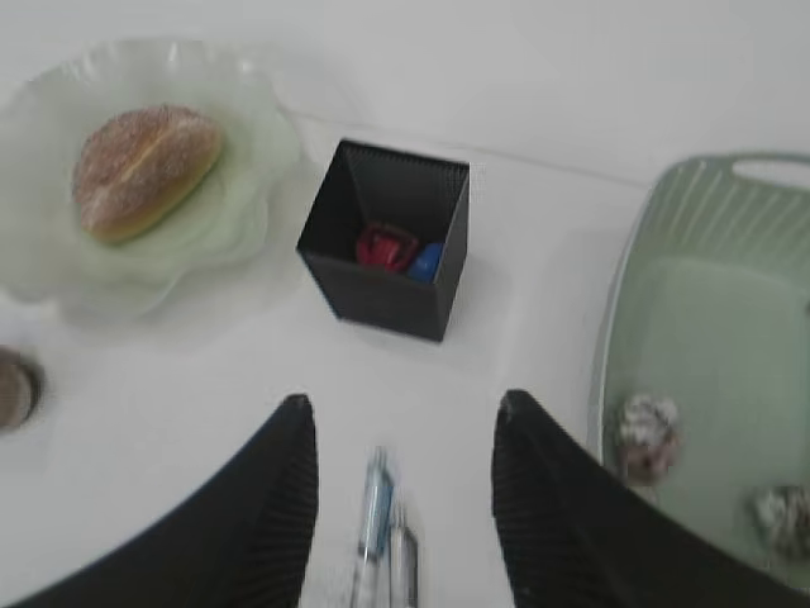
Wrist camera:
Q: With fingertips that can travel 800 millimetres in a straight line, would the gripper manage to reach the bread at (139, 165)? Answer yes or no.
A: yes
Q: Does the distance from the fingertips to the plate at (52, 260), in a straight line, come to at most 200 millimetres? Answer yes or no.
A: no
